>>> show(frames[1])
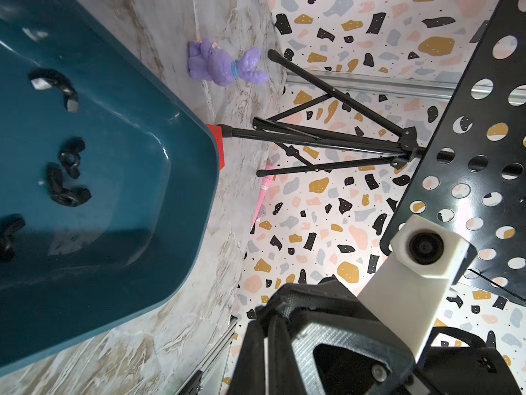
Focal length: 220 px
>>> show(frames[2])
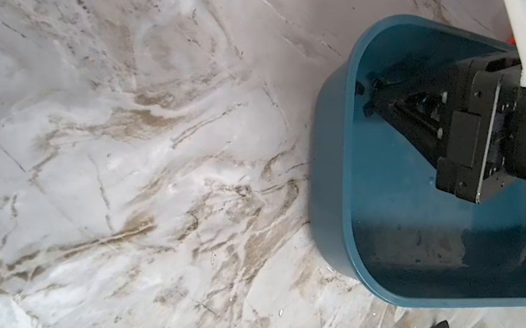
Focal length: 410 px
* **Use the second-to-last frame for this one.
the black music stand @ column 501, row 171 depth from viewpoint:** 313 mm
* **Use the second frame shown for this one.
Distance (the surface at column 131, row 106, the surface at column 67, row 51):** 43 mm
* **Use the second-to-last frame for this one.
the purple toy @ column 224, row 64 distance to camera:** 241 mm
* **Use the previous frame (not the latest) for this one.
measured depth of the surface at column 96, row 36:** 112 mm
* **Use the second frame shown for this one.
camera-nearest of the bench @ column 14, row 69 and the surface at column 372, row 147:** the bench @ column 14, row 69
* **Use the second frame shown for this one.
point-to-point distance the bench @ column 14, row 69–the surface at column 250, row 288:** 180 mm
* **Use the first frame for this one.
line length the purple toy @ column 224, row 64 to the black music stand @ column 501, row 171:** 401 mm
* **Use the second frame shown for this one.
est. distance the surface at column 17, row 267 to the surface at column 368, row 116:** 240 mm
